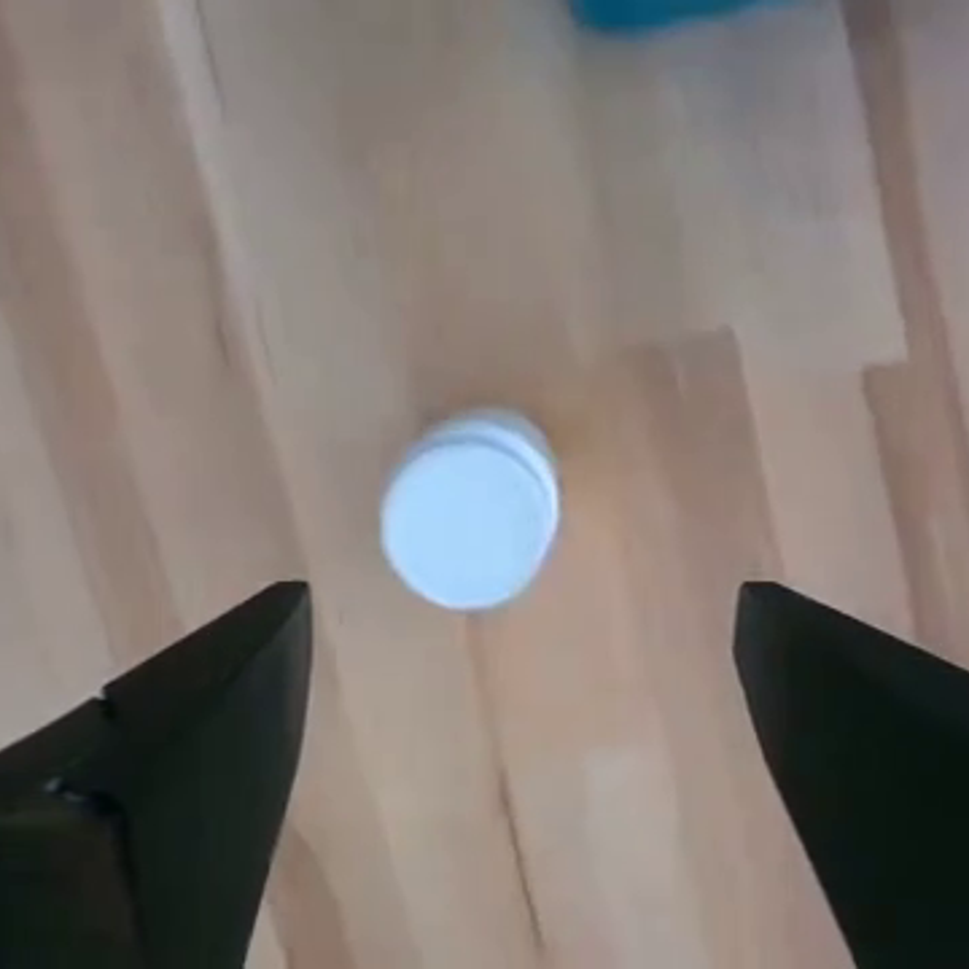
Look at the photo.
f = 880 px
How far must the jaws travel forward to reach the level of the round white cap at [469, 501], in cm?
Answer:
7.5
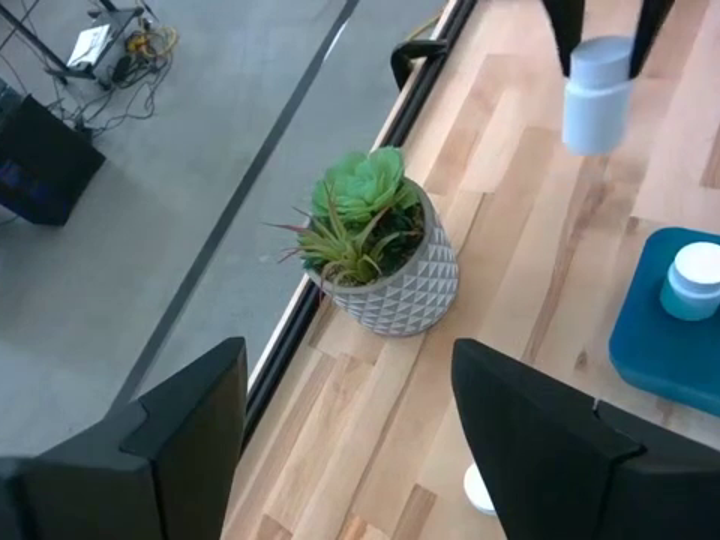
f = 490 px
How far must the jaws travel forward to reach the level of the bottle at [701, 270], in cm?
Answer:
24.6
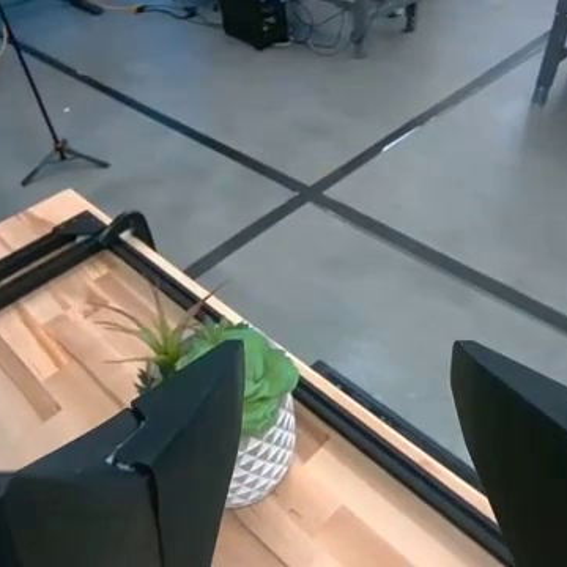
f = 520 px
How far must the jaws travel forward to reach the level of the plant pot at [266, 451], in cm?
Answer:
27.0
